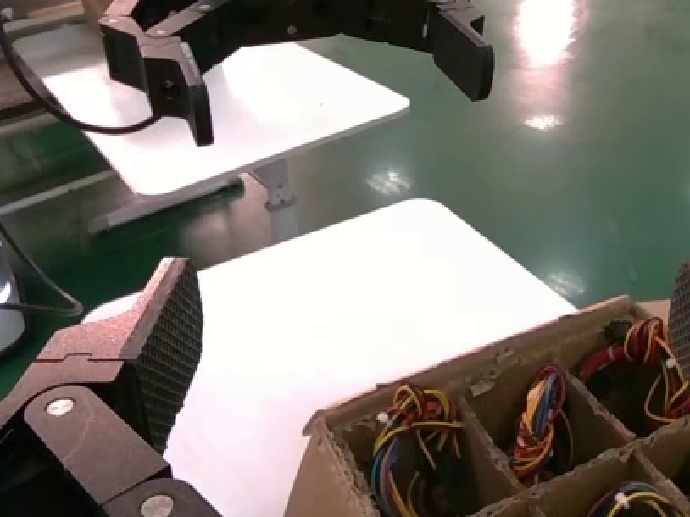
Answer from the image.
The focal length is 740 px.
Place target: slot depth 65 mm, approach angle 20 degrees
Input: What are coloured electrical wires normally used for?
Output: They are used to carry electrical power or signals between components.
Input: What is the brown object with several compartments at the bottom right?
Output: It is a cardboard box with dividers.
Input: Can you tell how far the low white table at pixel [339, 299] is from the camera? A rough figure will do.
Output: 1.0 meters
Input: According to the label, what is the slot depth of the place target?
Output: 65 mm
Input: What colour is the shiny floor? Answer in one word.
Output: Green
Input: Can you tell if the spot at pixel [99, 283] is more than 3 meters away from the camera?
Output: nope
Input: What's the length of the vector from the low white table at pixel [339, 299] to the spot at pixel [99, 283]? A rough figure will do.
Output: 1.3 meters
Input: What distance separates the spot at pixel [43, 244] from the spot at pixel [582, 238]? A rough figure will do.
Output: 1.6 meters
